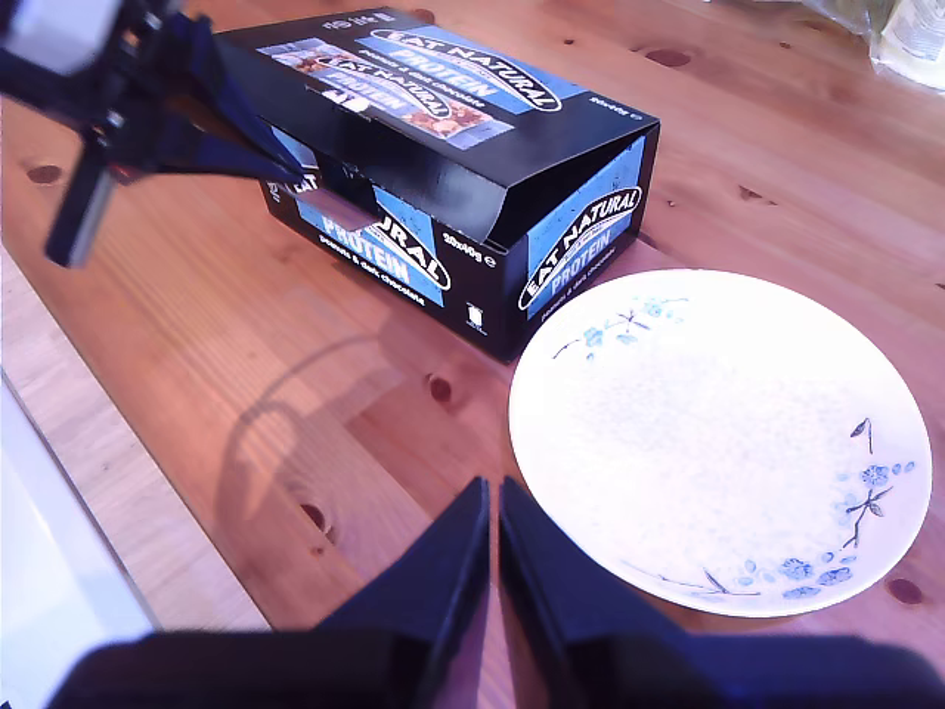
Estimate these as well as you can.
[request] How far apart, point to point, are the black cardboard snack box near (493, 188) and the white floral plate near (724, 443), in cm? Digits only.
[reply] 17.5
